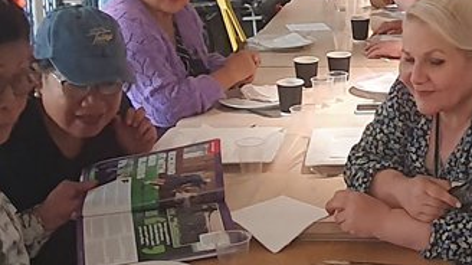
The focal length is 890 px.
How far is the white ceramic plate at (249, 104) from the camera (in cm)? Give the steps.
Edge pixels: (219, 103), (279, 105)
Real size ≈ 20.0 cm
Size in the image = √((279 - 219)² + (105 - 103)²) = 60 px
Distance = focal length × real size / size in the image = 890 × 20.0 / 60 = 296.7 cm
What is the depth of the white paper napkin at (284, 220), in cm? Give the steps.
Edge pixels: (267, 250), (323, 208)
Real size ≈ 15.7 cm
Size in the image = √((323 - 267)² + (250 - 208)²) = 70 px
Distance = focal length × real size / size in the image = 890 × 15.7 / 70 = 199.6 cm
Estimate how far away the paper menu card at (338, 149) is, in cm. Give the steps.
Edge pixels: (304, 165), (364, 126)
Real size ≈ 19.7 cm
Size in the image = √((364 - 304)² + (165 - 126)²) = 72 px
Distance = focal length × real size / size in the image = 890 × 19.7 / 72 = 243.5 cm
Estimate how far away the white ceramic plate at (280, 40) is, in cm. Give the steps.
Edge pixels: (248, 41), (312, 42)
Real size ≈ 28.7 cm
Size in the image = √((312 - 248)² + (42 - 41)²) = 64 px
Distance = focal length × real size / size in the image = 890 × 28.7 / 64 = 399.1 cm
